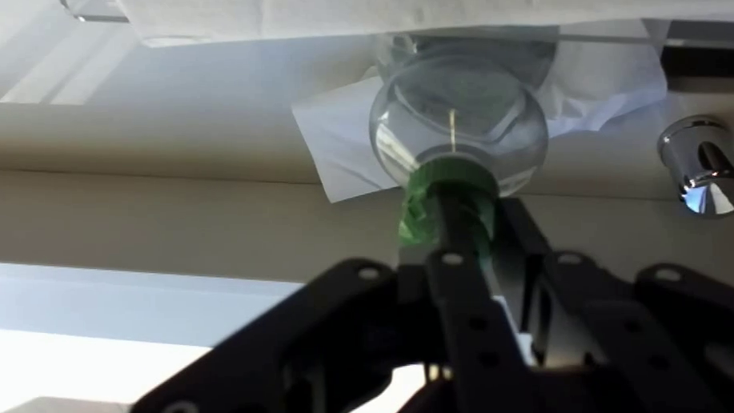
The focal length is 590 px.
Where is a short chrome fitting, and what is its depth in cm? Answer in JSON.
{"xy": [709, 168], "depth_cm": 37.3}
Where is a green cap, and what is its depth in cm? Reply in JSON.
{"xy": [449, 172], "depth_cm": 17.7}
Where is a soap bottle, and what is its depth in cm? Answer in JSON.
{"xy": [457, 118], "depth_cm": 19.5}
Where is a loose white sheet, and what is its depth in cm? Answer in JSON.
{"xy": [342, 145], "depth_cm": 40.9}
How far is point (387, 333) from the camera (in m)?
0.121
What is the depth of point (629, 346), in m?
0.093
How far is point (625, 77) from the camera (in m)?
0.343
